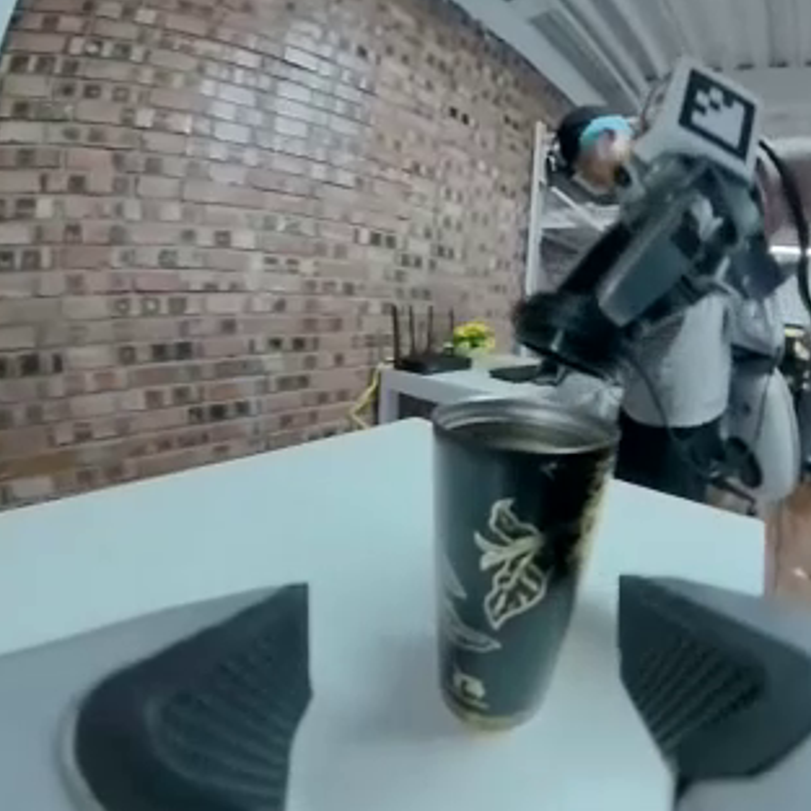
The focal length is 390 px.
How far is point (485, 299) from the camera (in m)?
1.863
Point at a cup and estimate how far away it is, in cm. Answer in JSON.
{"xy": [516, 560], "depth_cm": 17.6}
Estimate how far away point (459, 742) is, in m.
0.193
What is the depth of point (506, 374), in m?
1.312
